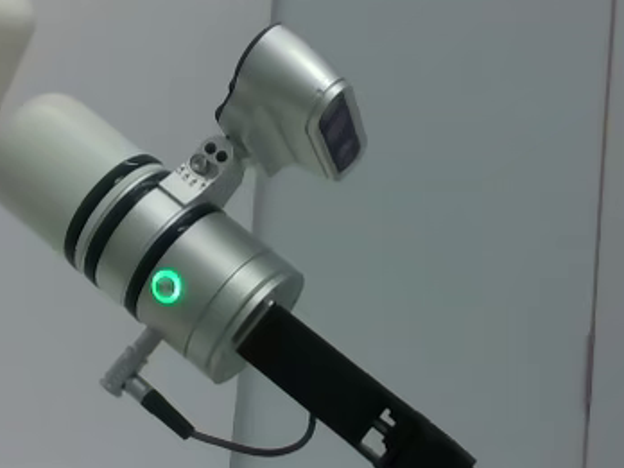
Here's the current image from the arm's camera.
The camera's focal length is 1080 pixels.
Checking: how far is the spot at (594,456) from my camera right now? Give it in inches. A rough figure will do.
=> Looks like 27 in.
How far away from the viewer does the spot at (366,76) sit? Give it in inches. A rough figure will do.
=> Somewhere near 36 in.
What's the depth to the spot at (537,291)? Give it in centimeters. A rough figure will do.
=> I'd estimate 73 cm.
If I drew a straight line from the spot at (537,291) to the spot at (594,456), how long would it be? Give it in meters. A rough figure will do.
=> 0.12 m
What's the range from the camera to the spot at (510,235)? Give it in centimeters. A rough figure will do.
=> The spot at (510,235) sits about 76 cm away.
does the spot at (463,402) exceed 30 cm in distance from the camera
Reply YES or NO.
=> YES
